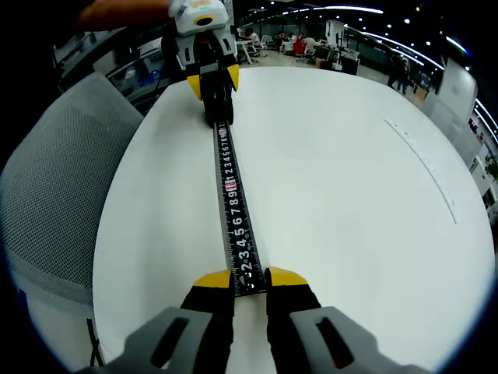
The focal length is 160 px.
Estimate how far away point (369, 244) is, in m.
0.131
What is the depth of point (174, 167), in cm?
20.4
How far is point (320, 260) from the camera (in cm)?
12.9
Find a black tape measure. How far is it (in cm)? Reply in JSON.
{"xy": [243, 256], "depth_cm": 12.2}
